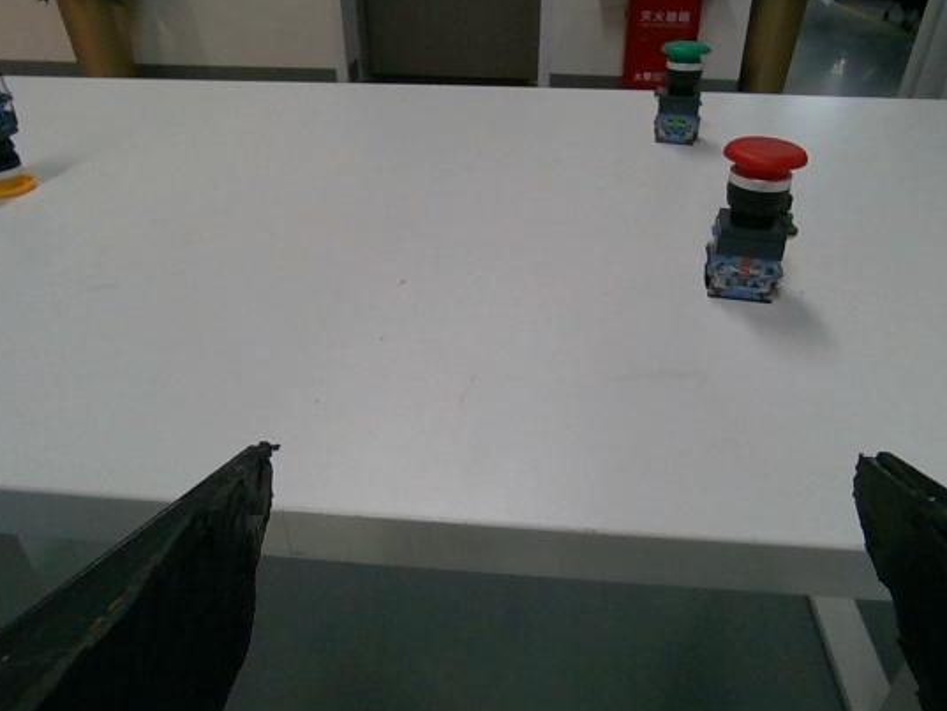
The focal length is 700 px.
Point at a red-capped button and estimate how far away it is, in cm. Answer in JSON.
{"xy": [764, 157], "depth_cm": 33.2}
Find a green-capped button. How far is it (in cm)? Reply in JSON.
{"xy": [681, 52], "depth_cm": 55.6}
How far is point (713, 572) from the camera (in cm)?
23.8
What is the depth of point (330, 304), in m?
0.363
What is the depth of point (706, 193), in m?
0.492
